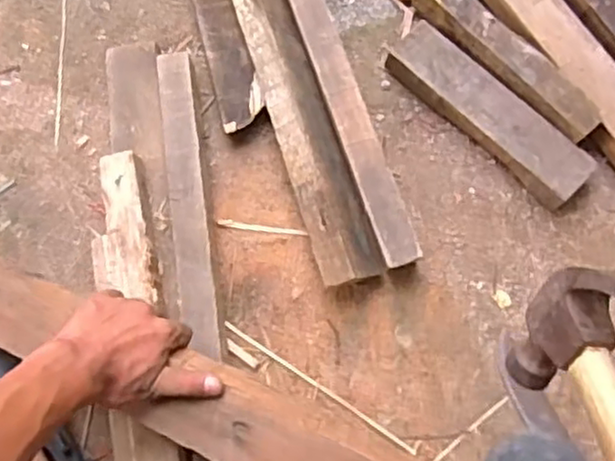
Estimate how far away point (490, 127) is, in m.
0.74
